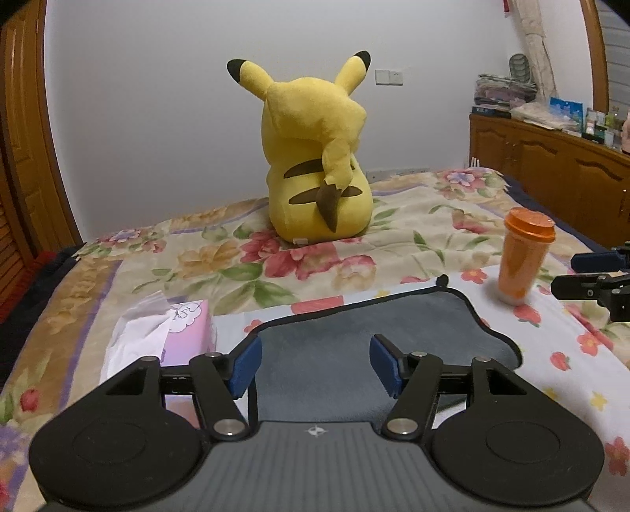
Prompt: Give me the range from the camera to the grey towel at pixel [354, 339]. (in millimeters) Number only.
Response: 339

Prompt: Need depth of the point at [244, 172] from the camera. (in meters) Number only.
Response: 1.46

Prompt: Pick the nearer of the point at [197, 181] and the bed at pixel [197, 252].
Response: bed at pixel [197, 252]

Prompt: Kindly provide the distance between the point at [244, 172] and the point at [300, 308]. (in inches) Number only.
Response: 49

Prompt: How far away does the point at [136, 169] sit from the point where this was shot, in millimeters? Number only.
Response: 1290

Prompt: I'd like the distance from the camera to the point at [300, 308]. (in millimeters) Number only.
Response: 409

